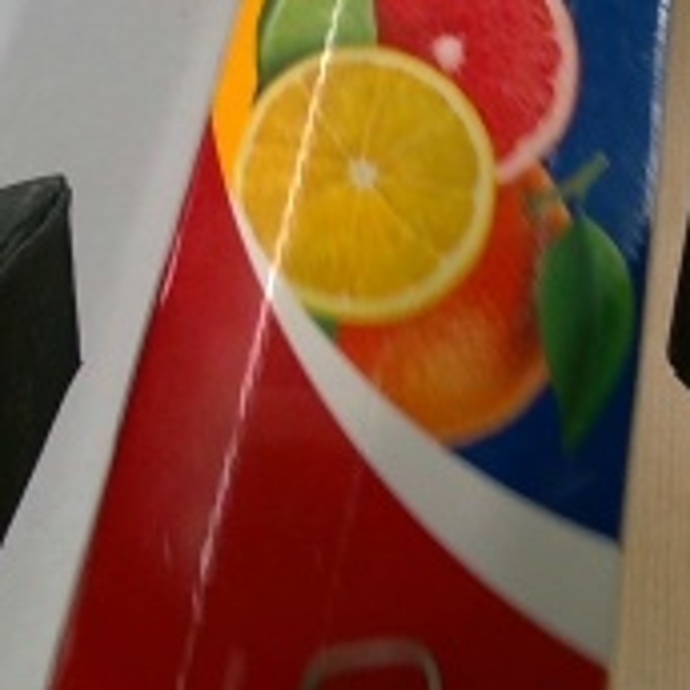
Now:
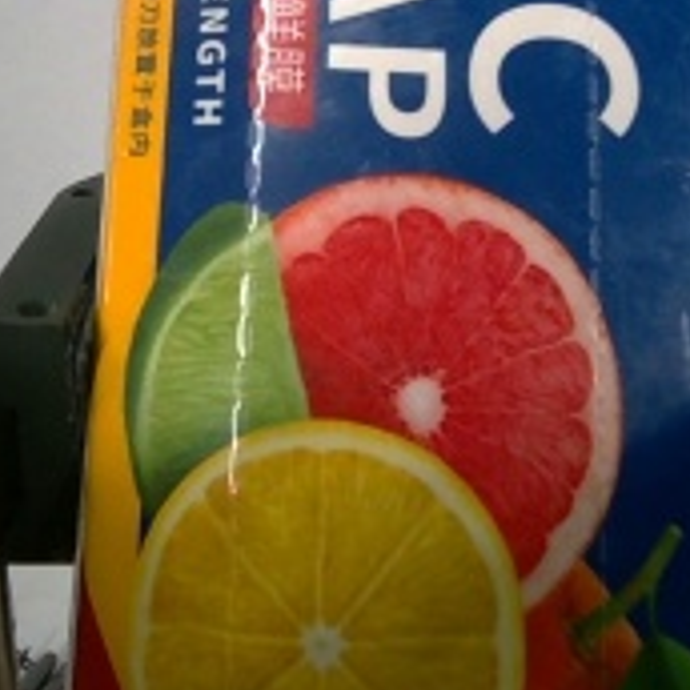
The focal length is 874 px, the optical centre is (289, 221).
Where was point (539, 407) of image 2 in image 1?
moved
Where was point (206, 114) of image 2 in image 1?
moved
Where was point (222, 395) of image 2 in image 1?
moved
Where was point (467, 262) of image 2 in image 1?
moved
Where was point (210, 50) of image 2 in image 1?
moved
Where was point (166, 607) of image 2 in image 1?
moved
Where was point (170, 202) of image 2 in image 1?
moved
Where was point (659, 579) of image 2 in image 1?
moved
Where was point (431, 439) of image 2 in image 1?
moved
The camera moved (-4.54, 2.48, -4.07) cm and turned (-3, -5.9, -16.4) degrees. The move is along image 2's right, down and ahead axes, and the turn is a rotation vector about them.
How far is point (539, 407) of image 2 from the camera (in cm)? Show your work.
In image 1: it moved, so can't triangulate
Estimated depth: about 7.5 cm
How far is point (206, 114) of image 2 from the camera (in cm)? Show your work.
In image 1: it moved, so can't triangulate
Estimated depth: about 8.1 cm
